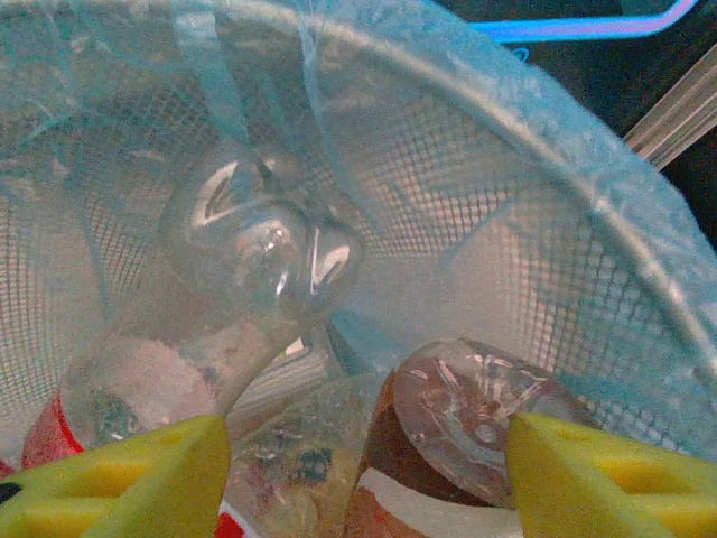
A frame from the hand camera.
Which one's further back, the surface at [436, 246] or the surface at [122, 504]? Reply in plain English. I'd go with the surface at [436, 246].
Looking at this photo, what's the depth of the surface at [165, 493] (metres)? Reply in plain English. Maybe 0.065 m.
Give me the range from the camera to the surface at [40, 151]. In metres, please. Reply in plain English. It's about 0.134 m away.
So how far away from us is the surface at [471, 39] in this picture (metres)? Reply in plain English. Roughly 0.106 m.
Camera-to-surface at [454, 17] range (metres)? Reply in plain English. Estimated at 0.108 m.
